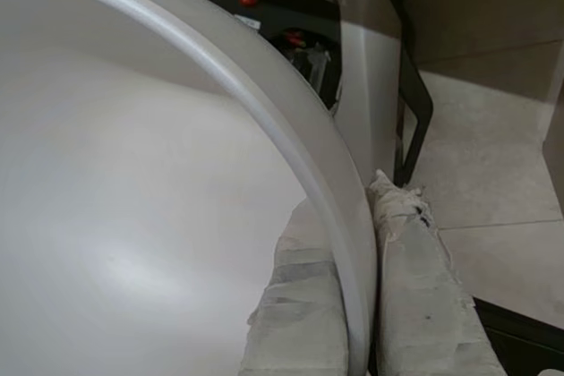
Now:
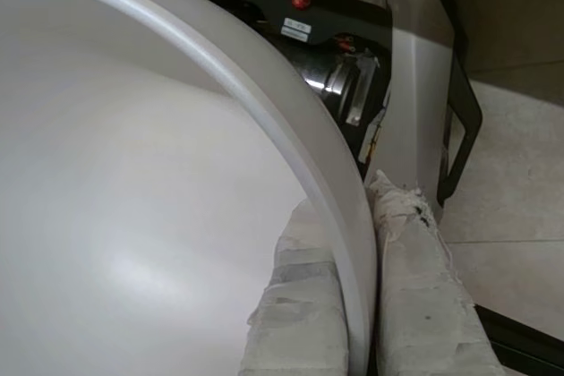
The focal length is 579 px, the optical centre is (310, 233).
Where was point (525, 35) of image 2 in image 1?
[470, 24]
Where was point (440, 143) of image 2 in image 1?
[394, 134]
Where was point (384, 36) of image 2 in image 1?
[333, 30]
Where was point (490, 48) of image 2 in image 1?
[437, 39]
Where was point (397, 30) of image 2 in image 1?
[346, 24]
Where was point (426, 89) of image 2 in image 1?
[377, 80]
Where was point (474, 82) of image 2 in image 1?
[424, 73]
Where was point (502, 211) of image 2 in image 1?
[458, 198]
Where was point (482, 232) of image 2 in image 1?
[440, 220]
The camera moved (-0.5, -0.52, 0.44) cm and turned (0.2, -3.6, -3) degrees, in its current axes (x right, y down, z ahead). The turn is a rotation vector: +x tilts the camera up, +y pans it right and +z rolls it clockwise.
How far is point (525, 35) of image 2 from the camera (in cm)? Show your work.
Match in image 1: (470, 24)
Lens distortion: small
Corrected for the turn = (470, 24) rotated by (-0.2, 3.6, 3) degrees = (521, 32)
Parallax in x = 521 - 525 = -4 px, too small to triangulate
Depth by eye ≈ 87.0 cm
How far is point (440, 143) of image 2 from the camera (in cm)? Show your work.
Match in image 1: (394, 134)
Lens distortion: small
Corrected for the turn = (394, 134) rotated by (-0.2, 3.6, 3) degrees = (437, 140)
Parallax in x = 437 - 440 = -3 px, too small to triangulate
Depth by eye ≈ 82.5 cm
